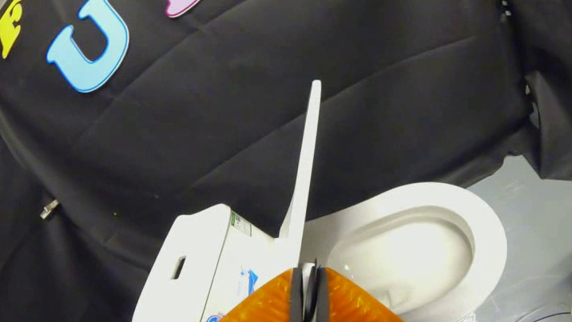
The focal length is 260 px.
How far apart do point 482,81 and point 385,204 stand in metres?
0.596

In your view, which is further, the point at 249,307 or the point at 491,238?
the point at 491,238

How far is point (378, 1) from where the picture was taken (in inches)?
20.92

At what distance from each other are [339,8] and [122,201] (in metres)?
1.002

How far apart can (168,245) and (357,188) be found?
60.1 centimetres

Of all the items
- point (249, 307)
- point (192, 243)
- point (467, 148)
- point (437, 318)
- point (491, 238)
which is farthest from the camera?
point (467, 148)

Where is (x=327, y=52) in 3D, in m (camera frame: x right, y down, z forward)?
(0.102, -0.322, 0.615)

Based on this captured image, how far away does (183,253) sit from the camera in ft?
1.611

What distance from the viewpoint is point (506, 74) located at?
2.011 ft

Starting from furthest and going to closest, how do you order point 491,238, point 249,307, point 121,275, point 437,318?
point 121,275 → point 491,238 → point 437,318 → point 249,307

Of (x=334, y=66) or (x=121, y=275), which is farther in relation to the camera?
(x=121, y=275)

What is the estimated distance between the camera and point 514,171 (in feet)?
2.399

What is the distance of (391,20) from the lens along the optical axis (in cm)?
56.0

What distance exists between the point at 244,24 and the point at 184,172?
51.9 cm

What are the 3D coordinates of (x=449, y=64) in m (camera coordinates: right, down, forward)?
(0.476, -0.335, 0.617)

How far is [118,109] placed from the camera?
0.662 metres

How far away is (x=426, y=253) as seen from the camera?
18.73 inches

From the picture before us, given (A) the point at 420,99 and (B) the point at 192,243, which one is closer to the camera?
(B) the point at 192,243

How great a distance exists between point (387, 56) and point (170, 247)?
2.527 feet

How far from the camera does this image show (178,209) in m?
0.853

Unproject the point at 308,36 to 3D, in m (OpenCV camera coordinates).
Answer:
(0.051, -0.362, 0.592)

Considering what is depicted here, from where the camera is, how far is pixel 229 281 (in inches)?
16.57

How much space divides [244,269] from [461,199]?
1.478 feet
